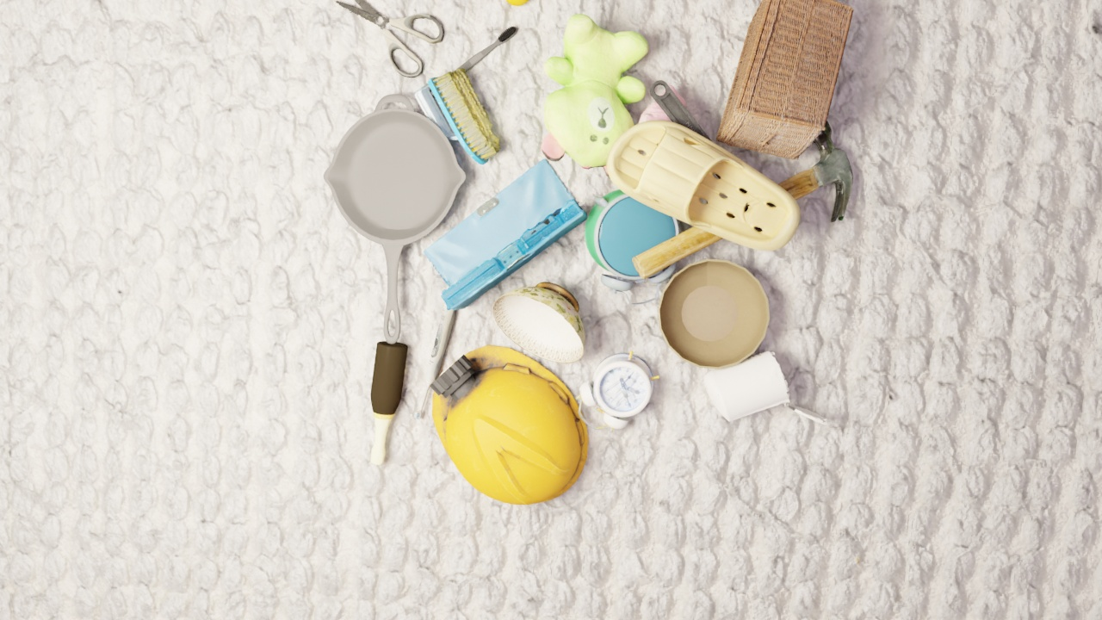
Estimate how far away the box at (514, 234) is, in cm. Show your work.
Edge pixels: (442, 298), (576, 200)
Physical size parallel to the image plane ≈ 23.4 cm
Size in the image = √((576 − 442)² + (298 − 200)²) = 166 px
Focal length ≈ 790 px
Depth = focal length × physical size / size in the image = 790 × 23.4 / 166 = 111.4 cm
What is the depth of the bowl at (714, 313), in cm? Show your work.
Edge pixels: (658, 313), (769, 313)
Physical size parallel to the image plane ≈ 15.6 cm
Size in the image = 769 − 658 = 111 px
Depth = focal length × physical size / size in the image = 790 × 15.6 / 111 = 111.0 cm
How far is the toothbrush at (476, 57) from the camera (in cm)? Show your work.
Edge pixels: (446, 77), (516, 26)
Physical size parallel to the image plane ≈ 12.3 cm
Size in the image = √((516 − 446)² + (77 − 26)²) = 87 px
Depth = focal length × physical size / size in the image = 790 × 12.3 / 87 = 111.7 cm
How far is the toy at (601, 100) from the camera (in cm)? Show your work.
Edge pixels: (586, 15), (586, 168)
Physical size parallel to the image plane ≈ 20.9 cm
Size in the image = 168 − 15 = 153 px
Depth = focal length × physical size / size in the image = 790 × 20.9 / 153 = 107.9 cm
